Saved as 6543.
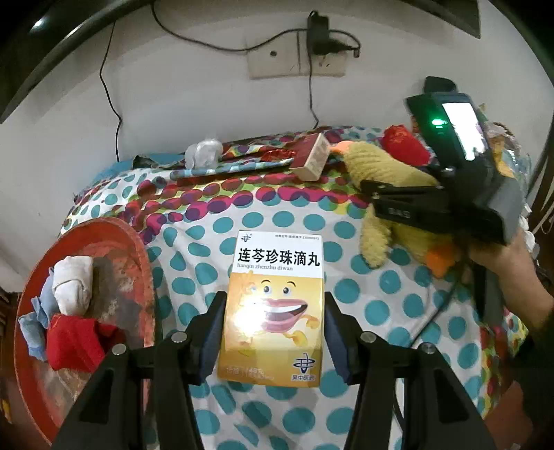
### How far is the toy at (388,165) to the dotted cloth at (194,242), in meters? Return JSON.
{"answer_m": 0.231}

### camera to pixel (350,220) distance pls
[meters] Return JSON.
{"answer_m": 0.229}

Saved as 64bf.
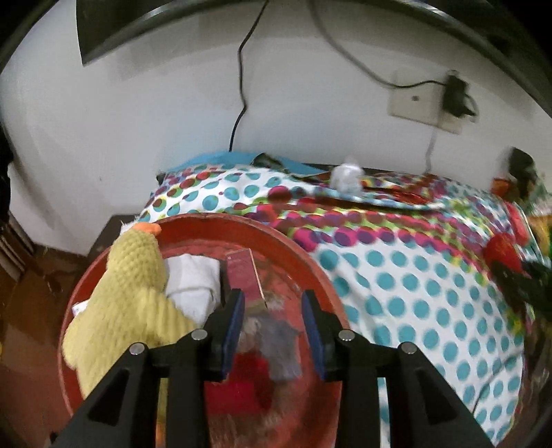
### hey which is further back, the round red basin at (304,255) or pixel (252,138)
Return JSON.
{"answer": "pixel (252,138)"}

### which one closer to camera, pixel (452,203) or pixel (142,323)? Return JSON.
{"answer": "pixel (142,323)"}

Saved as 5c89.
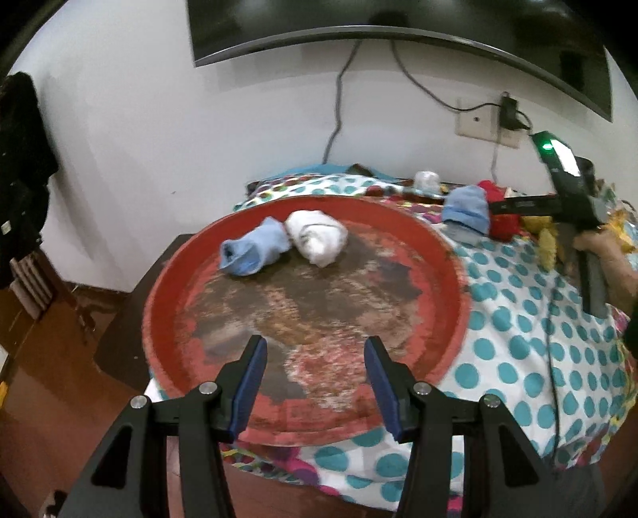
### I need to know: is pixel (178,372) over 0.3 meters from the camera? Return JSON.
{"answer": false}

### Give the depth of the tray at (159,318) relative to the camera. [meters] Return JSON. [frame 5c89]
{"answer_m": 0.211}

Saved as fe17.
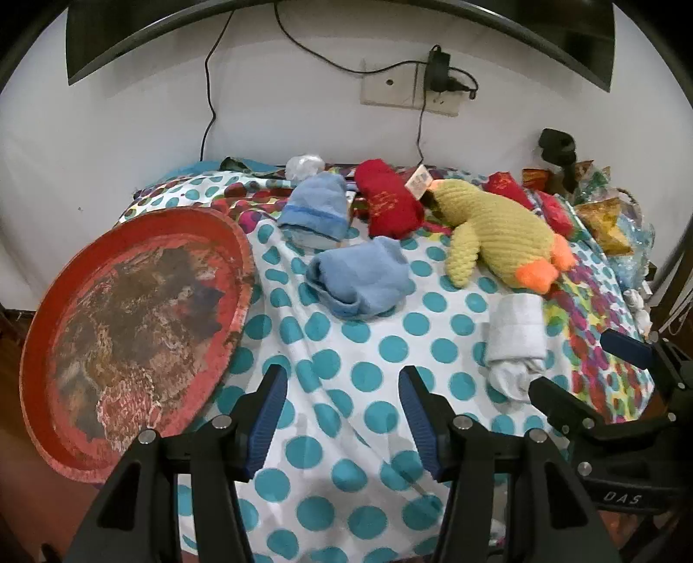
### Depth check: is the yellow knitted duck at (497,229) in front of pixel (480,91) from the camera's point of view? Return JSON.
{"answer": true}

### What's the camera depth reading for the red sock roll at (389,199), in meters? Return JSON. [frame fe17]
{"answer_m": 0.266}

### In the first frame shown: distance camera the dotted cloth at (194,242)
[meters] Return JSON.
{"answer_m": 0.218}

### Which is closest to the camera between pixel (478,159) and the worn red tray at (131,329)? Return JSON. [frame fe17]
{"answer": "worn red tray at (131,329)"}

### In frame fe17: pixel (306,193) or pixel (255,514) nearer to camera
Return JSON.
{"answer": "pixel (255,514)"}

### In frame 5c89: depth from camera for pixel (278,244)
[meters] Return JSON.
{"answer_m": 0.277}

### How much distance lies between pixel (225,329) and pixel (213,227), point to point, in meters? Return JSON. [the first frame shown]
{"answer_m": 0.160}

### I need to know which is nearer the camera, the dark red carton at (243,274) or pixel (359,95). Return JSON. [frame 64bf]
{"answer": "dark red carton at (243,274)"}

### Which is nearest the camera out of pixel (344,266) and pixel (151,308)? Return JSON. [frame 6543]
{"answer": "pixel (151,308)"}

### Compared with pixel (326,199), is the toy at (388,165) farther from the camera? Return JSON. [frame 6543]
{"answer": false}

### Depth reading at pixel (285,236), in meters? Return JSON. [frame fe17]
{"answer_m": 0.281}

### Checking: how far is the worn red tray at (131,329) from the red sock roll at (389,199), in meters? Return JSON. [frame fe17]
{"answer_m": 0.302}

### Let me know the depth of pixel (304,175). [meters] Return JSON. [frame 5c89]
{"answer_m": 0.457}

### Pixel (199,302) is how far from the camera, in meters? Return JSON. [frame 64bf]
{"answer_m": 0.174}

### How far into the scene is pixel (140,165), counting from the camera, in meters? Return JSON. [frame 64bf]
{"answer_m": 0.429}

